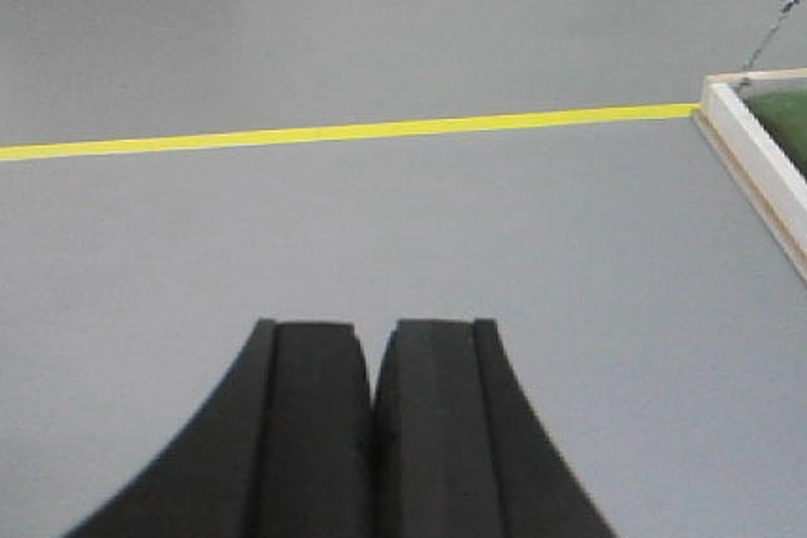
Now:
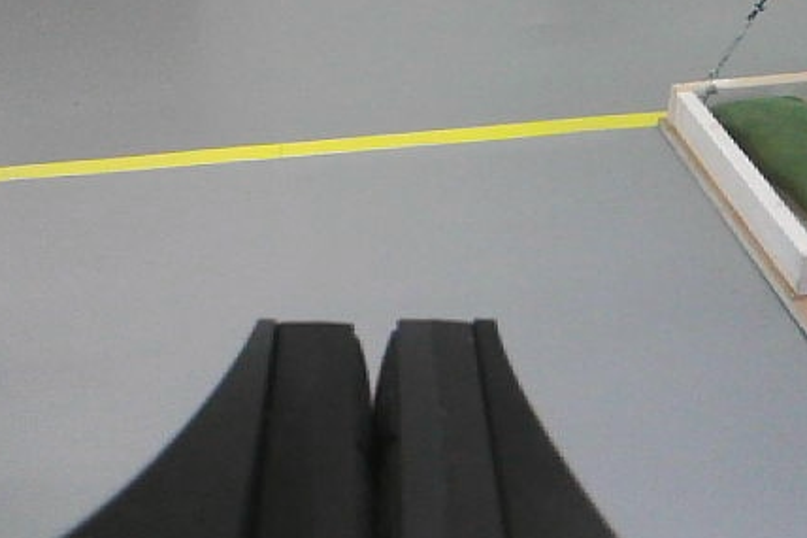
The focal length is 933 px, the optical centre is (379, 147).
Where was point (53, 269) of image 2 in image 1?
[100, 240]
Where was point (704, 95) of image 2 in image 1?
[737, 86]
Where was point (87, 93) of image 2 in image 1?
[133, 76]
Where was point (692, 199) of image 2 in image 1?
[723, 188]
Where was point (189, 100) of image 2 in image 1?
[230, 85]
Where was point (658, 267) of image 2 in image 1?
[687, 252]
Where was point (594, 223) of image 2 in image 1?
[624, 209]
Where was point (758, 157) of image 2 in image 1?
[789, 148]
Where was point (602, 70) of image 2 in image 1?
[636, 62]
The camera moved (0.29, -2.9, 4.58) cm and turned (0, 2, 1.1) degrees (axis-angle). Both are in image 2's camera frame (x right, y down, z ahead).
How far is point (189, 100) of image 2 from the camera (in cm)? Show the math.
Same point in image 1: (230, 85)
Lens distortion: small
Corrected for the turn = (230, 85) rotated by (0, -2, -1.1) degrees = (195, 88)
Disparity in y = 88 - 100 = -12 px
Pixels from centre = 88 - 147 = -59 px
Depth = (focal length * move down - pixels from centre * move ahead) / disparity = (933 * (-2.9) - (-59) * 4.58) / (-12) = (-2705.7 - (-270.22)) / (-12) = -2435.48 / (-12) = 203.0 cm
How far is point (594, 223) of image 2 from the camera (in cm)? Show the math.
Same point in image 1: (624, 209)
Lens distortion: small
Corrected for the turn = (624, 209) rotated by (0, -2, -1.1) degrees = (591, 204)
Disparity in y = 204 - 223 = -19 px
Pixels from centre = 204 - 147 = 57 px
Depth = (focal length * move down - pixels from centre * move ahead) / disparity = (933 * (-2.9) - 57 * 4.58) / (-19) = (-2705.7 - 261.06) / (-19) = -2966.76 / (-19) = 156.1 cm
